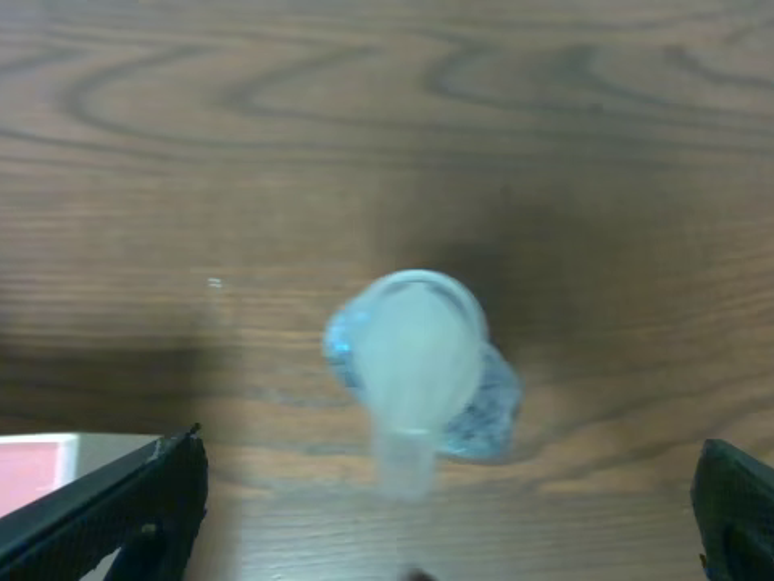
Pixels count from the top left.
From fingertips to the small bottle, what's the distance? In centimetres, please. 4.9
